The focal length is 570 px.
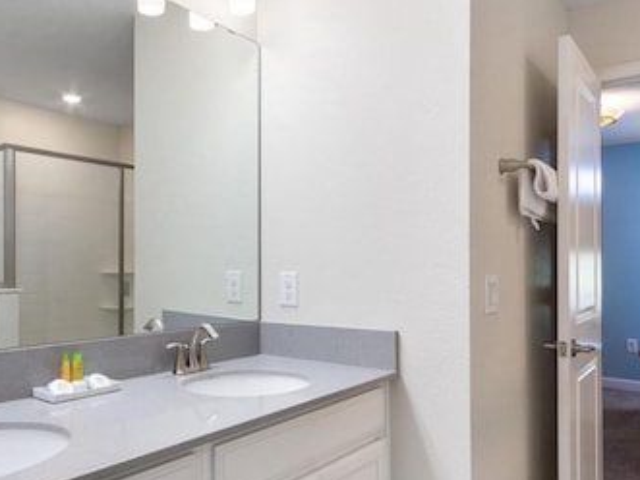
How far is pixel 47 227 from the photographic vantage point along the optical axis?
1.40 metres

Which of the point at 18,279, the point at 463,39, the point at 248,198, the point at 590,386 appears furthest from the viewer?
the point at 590,386

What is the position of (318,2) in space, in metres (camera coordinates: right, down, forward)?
(-0.02, -0.79, 1.96)

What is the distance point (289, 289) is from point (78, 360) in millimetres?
804

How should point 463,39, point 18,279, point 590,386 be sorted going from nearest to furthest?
point 18,279
point 463,39
point 590,386

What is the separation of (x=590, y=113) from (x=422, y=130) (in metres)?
1.05

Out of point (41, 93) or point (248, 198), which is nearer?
point (41, 93)

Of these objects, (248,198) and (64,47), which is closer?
(64,47)

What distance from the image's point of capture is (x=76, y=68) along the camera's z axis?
1.51 m

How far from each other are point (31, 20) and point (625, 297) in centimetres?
583

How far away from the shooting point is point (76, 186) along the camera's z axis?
1482 mm

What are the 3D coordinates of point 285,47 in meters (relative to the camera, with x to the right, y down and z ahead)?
(-0.14, -0.67, 2.02)

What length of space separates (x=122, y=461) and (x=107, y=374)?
0.65 m

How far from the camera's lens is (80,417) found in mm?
1136

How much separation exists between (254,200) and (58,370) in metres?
0.95

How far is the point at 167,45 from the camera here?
179 cm

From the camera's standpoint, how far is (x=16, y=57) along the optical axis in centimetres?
136

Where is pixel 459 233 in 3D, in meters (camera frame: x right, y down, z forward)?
(0.37, -0.02, 1.69)

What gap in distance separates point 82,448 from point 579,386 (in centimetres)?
188

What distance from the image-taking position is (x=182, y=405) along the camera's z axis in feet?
4.24

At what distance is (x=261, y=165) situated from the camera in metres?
2.06

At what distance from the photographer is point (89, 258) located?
152 cm

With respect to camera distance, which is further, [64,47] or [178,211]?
[178,211]
